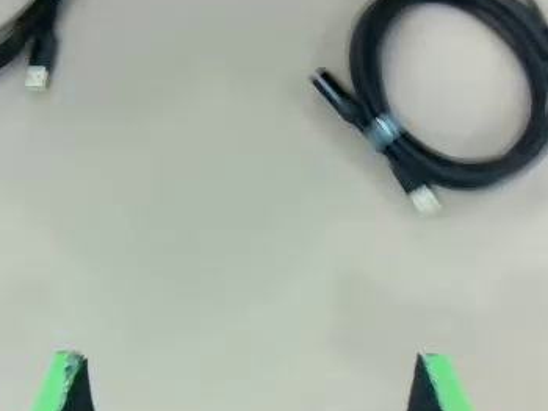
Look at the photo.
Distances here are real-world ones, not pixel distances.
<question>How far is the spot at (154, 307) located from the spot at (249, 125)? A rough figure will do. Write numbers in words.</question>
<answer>One hundred fifteen millimetres</answer>
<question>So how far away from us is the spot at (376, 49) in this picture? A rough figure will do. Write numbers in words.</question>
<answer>Three hundred four millimetres</answer>
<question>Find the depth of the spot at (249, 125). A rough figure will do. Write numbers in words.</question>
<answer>Three hundred fifteen millimetres</answer>
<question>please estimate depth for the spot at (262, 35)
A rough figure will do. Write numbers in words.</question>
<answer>Three hundred eighteen millimetres</answer>
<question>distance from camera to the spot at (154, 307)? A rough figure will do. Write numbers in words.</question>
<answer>Three hundred nine millimetres</answer>
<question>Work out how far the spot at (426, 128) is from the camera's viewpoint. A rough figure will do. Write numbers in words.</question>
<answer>Three hundred fifteen millimetres</answer>
